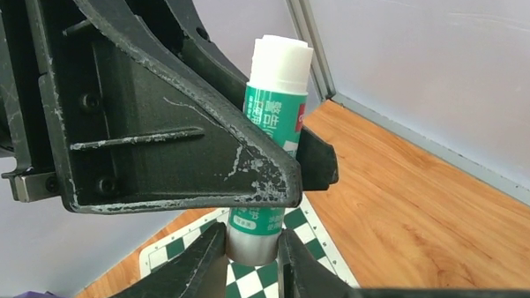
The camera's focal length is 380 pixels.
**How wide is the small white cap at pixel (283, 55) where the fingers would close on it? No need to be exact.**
~2 centimeters

